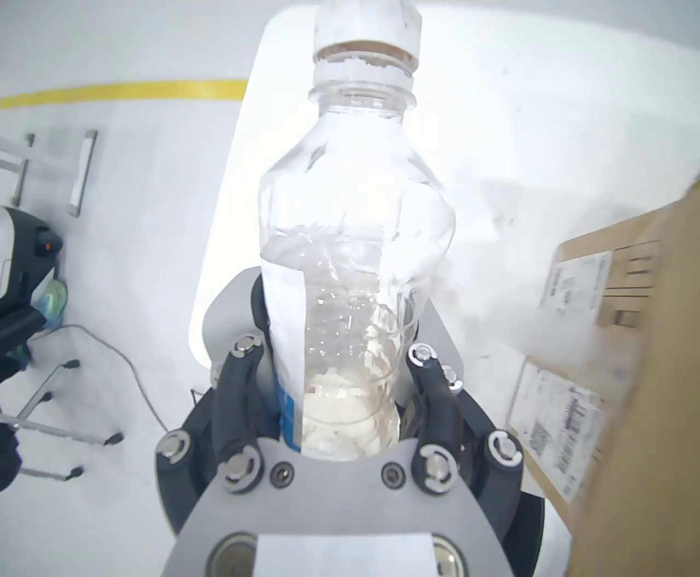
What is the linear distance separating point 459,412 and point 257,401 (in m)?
0.06

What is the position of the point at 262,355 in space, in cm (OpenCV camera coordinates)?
(-2.6, 2.2, 8.8)

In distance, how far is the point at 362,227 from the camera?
0.239 ft

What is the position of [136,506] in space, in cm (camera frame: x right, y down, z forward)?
(-101.6, 106.9, 118.6)

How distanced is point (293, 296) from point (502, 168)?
1.141 feet

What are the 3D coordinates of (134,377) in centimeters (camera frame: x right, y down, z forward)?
(-98.4, 41.1, 119.6)

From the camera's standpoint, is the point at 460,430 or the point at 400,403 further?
the point at 400,403

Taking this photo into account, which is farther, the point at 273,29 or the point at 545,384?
the point at 273,29

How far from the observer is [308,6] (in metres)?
0.37

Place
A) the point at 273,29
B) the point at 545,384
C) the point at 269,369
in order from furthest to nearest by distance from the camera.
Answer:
the point at 273,29, the point at 545,384, the point at 269,369

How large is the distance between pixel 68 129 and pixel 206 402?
2.22 metres

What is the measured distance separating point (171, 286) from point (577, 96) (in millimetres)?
1377

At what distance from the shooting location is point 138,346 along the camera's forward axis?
46.98 inches

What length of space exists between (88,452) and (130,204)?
1.31 meters

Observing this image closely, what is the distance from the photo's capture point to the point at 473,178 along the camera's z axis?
1.045ft

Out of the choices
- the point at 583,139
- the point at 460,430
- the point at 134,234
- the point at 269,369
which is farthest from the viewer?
the point at 134,234

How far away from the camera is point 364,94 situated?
0.245ft

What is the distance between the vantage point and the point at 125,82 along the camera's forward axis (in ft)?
4.10

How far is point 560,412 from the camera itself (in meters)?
0.20

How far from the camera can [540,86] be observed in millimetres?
296

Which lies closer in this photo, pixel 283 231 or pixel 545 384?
pixel 283 231

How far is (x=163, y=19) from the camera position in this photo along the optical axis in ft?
3.94

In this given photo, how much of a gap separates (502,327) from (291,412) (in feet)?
1.01
